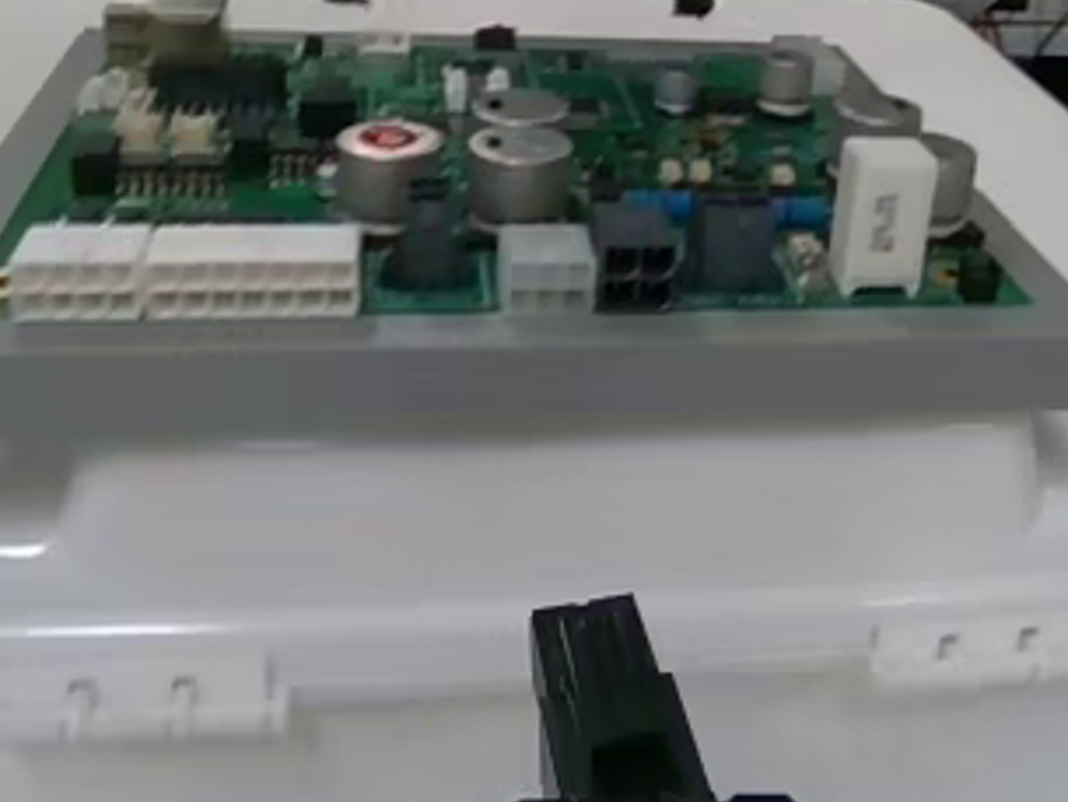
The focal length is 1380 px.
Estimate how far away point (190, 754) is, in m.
0.229
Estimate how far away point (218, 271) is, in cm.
20.4
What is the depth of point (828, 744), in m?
0.254
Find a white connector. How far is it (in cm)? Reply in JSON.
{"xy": [50, 274], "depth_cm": 20.1}
